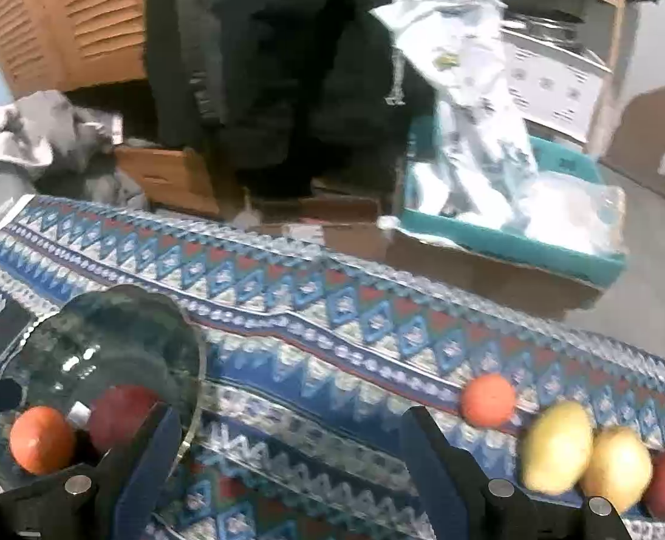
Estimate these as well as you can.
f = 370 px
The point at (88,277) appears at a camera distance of 39.8 cm.
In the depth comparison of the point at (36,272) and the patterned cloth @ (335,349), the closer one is the patterned cloth @ (335,349).
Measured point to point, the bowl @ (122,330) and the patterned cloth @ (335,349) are 21.4 cm apart.
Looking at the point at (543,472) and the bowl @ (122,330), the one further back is the bowl @ (122,330).
